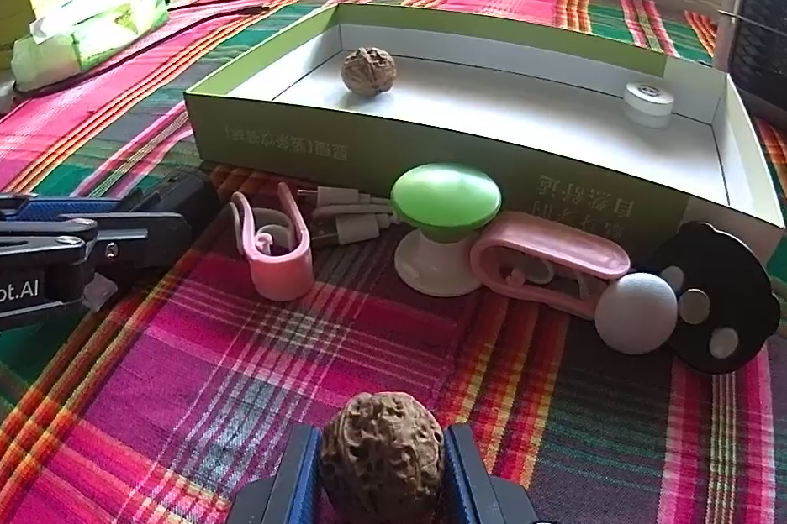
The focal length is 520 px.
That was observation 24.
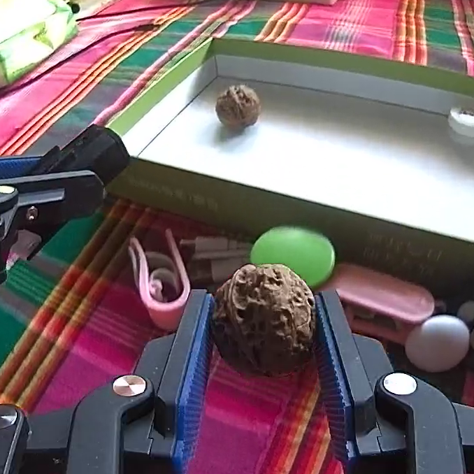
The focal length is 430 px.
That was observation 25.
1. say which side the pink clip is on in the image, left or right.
Left.
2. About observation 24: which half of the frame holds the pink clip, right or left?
Right.
